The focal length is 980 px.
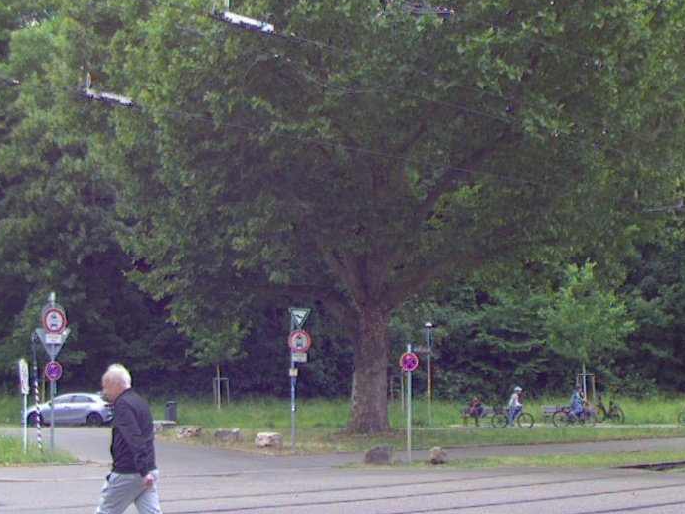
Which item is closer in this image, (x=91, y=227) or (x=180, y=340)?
(x=91, y=227)

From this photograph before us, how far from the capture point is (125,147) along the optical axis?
106 ft

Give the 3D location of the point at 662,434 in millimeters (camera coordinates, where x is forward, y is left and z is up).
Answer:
(30421, -9461, -5178)

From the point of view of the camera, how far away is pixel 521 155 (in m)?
30.3

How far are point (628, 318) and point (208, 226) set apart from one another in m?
28.4

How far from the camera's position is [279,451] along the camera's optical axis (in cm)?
2395

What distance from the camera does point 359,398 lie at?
30.9 meters

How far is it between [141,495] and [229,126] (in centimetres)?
1686

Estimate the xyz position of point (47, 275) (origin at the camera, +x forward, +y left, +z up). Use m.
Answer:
(46.85, 14.53, -0.83)

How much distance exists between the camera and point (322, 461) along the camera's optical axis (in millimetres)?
21235

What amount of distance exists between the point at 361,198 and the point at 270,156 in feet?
12.2

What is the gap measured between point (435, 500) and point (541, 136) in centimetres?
1470

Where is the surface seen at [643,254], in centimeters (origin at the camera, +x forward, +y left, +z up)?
(5387, -1554, 1)

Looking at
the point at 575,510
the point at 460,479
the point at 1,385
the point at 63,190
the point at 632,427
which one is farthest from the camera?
the point at 1,385

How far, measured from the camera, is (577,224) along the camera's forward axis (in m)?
32.0

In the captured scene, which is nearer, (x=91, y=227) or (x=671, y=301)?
(x=91, y=227)

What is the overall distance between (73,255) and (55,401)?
9.84 metres

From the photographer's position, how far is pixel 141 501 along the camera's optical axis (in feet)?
24.9

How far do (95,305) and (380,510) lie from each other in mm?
36960

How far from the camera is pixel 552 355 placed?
5270 centimetres

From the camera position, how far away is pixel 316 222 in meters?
28.0

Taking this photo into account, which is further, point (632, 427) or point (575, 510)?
point (632, 427)

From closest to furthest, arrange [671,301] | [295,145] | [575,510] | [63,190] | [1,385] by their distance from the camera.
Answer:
[575,510] < [295,145] < [63,190] < [1,385] < [671,301]
